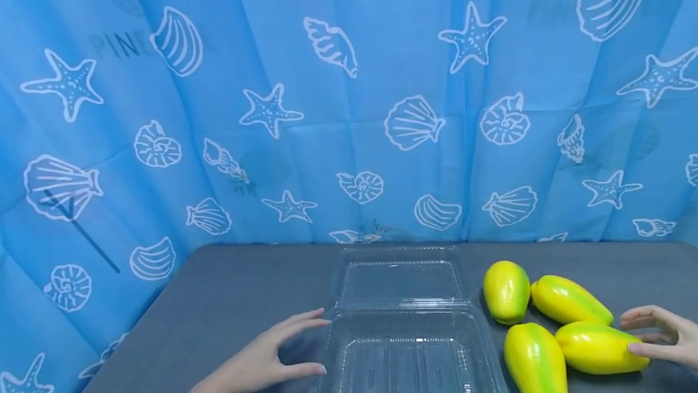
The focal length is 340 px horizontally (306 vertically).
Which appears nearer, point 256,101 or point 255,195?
point 256,101

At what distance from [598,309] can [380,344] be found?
1.023ft

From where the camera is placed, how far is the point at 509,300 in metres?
0.477

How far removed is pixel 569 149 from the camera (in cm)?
53.7

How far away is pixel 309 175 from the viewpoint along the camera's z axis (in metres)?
0.642

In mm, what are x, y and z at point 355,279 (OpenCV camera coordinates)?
(12, 163, 601)

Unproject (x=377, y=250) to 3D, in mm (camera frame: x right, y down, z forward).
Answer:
(57, 119, 681)

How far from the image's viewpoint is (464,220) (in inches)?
25.53

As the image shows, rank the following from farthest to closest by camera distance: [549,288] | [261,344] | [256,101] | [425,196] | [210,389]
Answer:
[425,196], [256,101], [549,288], [261,344], [210,389]

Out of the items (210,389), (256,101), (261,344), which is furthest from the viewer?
(256,101)

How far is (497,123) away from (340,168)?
275 mm

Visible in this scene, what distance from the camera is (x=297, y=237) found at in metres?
0.749

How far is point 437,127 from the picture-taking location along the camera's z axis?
0.558 m

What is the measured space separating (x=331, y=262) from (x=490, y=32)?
47.5 centimetres

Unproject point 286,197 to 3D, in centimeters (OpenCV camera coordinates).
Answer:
(-11.7, 0.3, 67.2)

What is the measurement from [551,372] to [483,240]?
33.5cm

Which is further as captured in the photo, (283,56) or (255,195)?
(255,195)

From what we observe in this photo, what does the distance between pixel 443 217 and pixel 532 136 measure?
0.219 m

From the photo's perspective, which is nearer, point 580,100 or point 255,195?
point 580,100

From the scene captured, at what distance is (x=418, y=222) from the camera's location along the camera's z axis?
2.187 ft

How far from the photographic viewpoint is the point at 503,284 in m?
0.496

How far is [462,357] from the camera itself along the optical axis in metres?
0.453

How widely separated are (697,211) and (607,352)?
1.341ft
